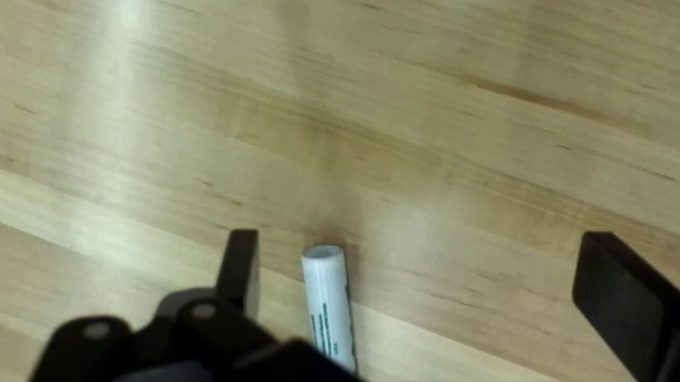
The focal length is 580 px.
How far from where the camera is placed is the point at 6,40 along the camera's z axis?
0.255m

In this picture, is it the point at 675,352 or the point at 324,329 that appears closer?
the point at 675,352

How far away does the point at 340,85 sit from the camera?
0.245 metres

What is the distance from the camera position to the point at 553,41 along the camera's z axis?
233 millimetres

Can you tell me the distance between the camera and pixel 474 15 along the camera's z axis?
0.765 feet

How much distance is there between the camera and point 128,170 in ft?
0.863

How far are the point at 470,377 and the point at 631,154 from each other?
0.391ft

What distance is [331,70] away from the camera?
0.800ft

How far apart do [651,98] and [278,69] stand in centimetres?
14.9

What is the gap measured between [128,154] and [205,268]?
6.3cm

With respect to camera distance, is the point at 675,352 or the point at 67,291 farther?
the point at 67,291

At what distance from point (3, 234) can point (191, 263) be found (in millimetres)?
95

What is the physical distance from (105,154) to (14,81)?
0.053 m

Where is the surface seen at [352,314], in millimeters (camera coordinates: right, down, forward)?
(6, 57, 268)

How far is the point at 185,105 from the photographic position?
254 millimetres

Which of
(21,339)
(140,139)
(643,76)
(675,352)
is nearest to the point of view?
(675,352)

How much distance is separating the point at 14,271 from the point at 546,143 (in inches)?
10.02

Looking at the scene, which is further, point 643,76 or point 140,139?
point 140,139

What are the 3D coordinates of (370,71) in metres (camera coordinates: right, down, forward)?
(0.013, -0.050, 0.242)

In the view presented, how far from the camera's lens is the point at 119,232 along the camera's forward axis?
0.270m

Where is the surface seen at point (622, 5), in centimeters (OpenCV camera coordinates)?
(10.7, -7.1, 22.7)

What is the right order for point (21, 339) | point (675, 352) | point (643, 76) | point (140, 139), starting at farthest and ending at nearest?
point (21, 339), point (140, 139), point (643, 76), point (675, 352)

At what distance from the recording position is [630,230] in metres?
0.247
